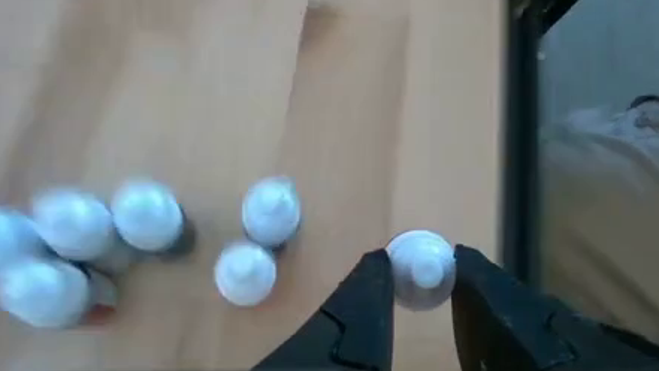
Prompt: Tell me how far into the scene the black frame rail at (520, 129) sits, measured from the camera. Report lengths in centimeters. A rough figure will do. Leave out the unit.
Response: 21

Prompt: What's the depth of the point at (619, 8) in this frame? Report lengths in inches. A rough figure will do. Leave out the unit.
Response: 45

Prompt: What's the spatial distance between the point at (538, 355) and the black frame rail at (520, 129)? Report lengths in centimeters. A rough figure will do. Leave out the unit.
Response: 16

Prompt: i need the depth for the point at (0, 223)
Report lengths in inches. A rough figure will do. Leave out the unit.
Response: 5

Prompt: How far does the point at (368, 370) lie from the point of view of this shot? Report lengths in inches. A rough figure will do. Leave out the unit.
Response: 2

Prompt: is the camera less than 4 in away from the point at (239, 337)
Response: No.

